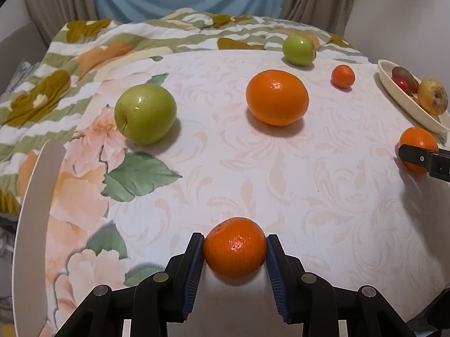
Prompt: Measure the width of the small orange at (236, 245) from the image. (Unit: mm)
Response: 35 mm.

Prompt: Depth comparison between the cloth at (98, 43) and the green apple at (146, 110): which is farther?
Response: The cloth.

